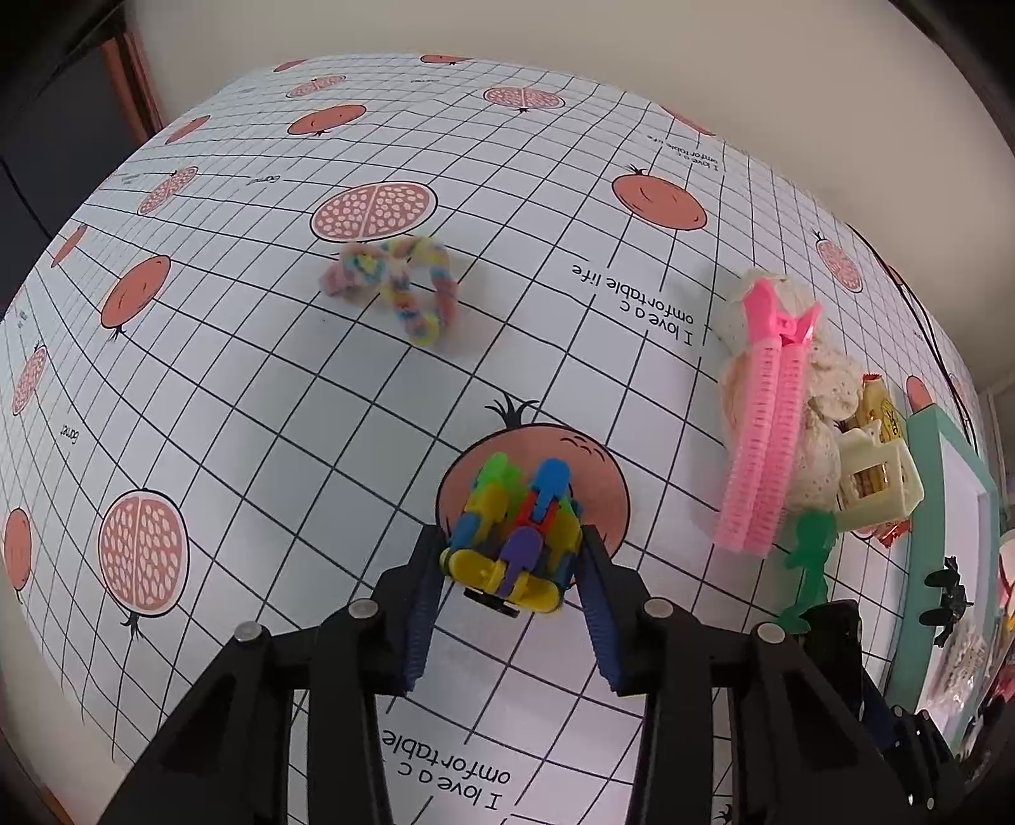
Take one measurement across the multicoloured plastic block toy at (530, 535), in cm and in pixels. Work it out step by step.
Real span ≈ 3.5 cm
Edges: (465, 506), (577, 556)
Span in pixels = √((577 − 465)² + (556 − 506)²) = 123 px
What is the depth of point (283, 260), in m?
0.167
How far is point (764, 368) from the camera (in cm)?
12.1
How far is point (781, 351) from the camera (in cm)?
11.9
